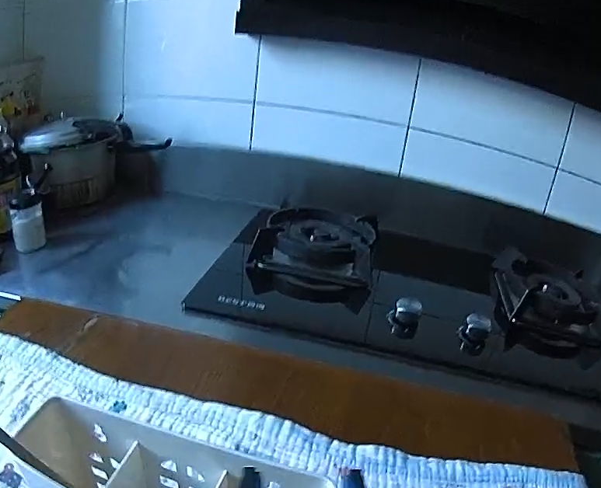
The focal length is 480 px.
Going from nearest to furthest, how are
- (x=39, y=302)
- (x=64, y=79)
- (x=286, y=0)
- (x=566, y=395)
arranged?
(x=566, y=395) < (x=39, y=302) < (x=286, y=0) < (x=64, y=79)

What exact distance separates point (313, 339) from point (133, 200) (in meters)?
0.62

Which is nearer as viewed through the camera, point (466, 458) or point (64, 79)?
point (466, 458)

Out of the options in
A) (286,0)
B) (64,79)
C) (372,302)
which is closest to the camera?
(372,302)

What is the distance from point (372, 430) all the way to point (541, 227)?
69.2 centimetres

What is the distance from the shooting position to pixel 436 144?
3.174ft

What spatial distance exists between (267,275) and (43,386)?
0.40m

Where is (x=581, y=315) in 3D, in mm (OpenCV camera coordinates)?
(482, 97, 716)

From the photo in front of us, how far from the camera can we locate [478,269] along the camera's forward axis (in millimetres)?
907

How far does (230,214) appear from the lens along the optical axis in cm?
100.8

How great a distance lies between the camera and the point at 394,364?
1.998ft

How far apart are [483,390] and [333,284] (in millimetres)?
299

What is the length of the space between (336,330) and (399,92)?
1.793 ft

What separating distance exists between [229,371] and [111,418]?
0.27 metres

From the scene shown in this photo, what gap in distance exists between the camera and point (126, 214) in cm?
97.1

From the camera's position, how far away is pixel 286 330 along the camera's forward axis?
64.9 centimetres

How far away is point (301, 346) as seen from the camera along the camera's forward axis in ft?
2.04

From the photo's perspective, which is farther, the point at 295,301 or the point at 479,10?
the point at 479,10

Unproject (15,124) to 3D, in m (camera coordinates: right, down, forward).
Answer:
(-0.687, -0.337, 1.015)

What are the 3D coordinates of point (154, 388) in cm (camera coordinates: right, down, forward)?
(-16.2, 15.4, 49.4)

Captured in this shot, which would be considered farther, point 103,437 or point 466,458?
point 466,458

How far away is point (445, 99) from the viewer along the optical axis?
92.8 cm

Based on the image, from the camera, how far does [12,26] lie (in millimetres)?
993
